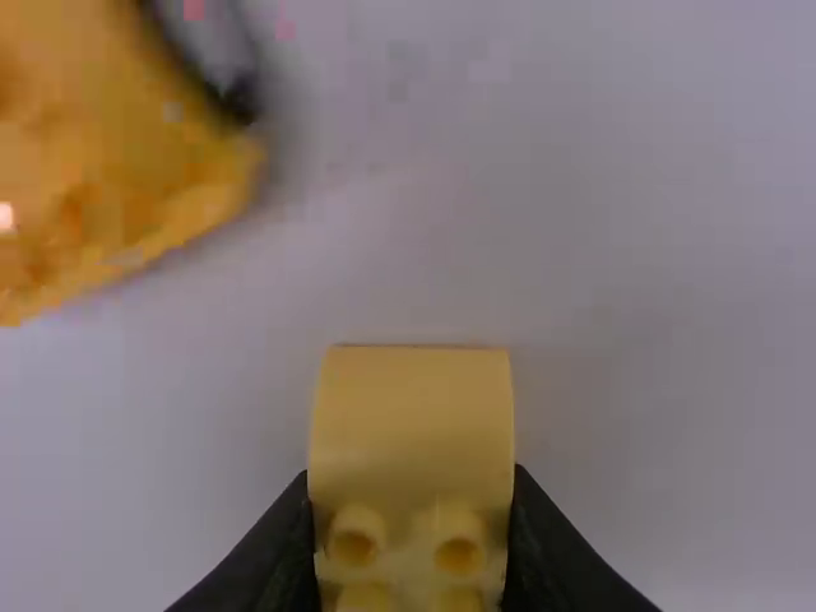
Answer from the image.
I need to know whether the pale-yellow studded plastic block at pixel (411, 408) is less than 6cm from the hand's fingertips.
yes
